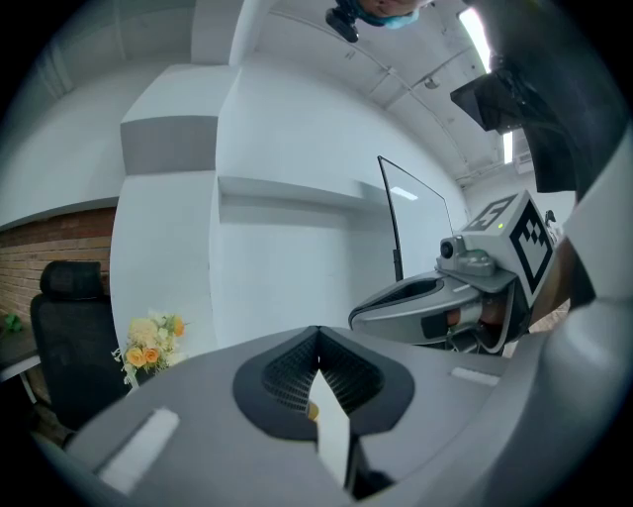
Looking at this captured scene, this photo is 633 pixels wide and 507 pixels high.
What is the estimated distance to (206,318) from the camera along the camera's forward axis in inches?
15.74

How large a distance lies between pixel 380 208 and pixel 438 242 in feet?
1.912

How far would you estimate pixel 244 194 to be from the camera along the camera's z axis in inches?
26.42

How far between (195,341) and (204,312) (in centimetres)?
10.6

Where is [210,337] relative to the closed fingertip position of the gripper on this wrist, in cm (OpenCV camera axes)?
(-35.5, 22.2, 28.3)

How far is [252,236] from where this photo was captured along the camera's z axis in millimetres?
681

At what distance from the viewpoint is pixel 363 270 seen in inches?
37.99

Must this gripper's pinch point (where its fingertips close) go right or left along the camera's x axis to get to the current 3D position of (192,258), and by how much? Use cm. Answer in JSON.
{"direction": "left", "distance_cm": 41.2}

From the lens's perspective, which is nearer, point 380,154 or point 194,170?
point 194,170

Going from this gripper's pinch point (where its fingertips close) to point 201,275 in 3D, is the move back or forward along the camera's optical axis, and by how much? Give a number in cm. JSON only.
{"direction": "forward", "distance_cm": 30.5}

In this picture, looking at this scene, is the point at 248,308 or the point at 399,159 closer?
the point at 248,308

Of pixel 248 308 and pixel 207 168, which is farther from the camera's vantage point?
pixel 248 308

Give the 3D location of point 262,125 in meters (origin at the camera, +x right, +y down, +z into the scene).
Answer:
(-0.276, -0.667, 0.610)

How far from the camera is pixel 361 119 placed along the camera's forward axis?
1.059m

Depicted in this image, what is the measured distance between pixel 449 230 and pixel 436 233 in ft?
1.463

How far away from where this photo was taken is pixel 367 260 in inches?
39.02

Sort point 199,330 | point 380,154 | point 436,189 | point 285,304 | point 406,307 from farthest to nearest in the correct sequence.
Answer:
point 436,189, point 380,154, point 285,304, point 199,330, point 406,307

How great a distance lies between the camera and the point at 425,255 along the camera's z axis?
0.851 m

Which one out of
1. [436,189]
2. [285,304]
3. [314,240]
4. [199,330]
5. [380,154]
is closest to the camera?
[199,330]

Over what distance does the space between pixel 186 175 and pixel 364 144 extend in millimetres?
1171

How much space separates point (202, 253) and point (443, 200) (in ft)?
6.656

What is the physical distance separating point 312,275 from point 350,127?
115.4 centimetres

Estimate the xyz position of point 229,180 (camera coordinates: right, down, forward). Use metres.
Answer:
(-0.361, -0.307, 0.542)

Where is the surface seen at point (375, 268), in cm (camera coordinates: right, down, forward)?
(42.3, 10.9, 101.7)

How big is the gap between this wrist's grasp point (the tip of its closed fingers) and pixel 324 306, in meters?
0.735

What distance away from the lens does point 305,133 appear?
72.6 cm

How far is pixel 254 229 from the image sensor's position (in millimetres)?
691
